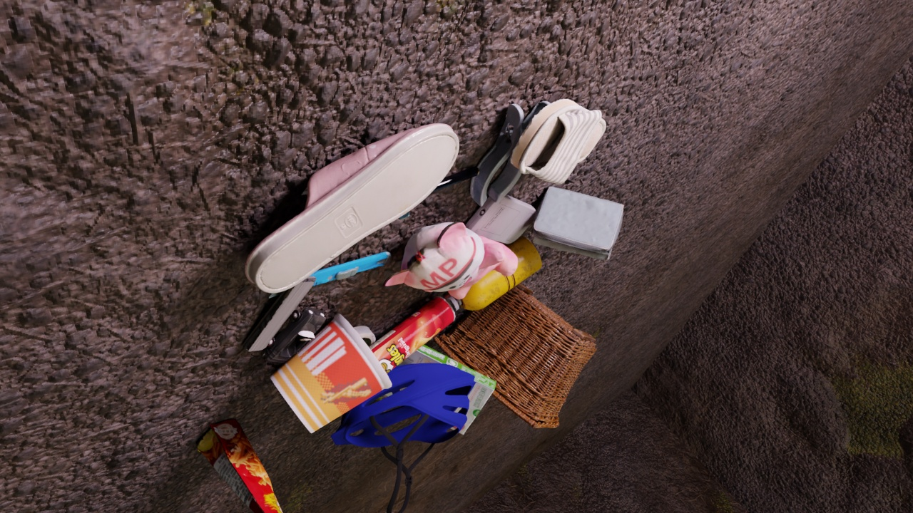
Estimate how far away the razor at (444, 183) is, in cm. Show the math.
Opposite edges: (399, 217), (478, 169)
Real size parallel to the image plane ≈ 11.7 cm
Apparent size = √((478 − 399)² + (217 − 169)²) = 92 px
Focal length ≈ 650 px
Depth = focal length × real size / apparent size = 650 × 11.7 / 92 = 82.7 cm
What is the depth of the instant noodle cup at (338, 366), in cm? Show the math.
Opposite edges: (290, 407), (370, 348)
Real size parallel to the image plane ≈ 13.5 cm
Apparent size = √((370 − 290)² + (407 − 348)²) = 99 px
Depth = focal length × real size / apparent size = 650 × 13.5 / 99 = 88.6 cm
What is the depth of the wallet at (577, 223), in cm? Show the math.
Opposite edges: (536, 213), (618, 234)
Real size parallel to the image plane ≈ 13.5 cm
Apparent size = √((618 − 536)² + (234 − 213)²) = 85 px
Depth = focal length × real size / apparent size = 650 × 13.5 / 85 = 103.2 cm
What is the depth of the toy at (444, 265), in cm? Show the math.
Opposite edges: (404, 250), (515, 271)
Real size parallel to the image plane ≈ 15.9 cm
Apparent size = √((515 − 404)² + (271 − 250)²) = 113 px
Depth = focal length × real size / apparent size = 650 × 15.9 / 113 = 91.5 cm
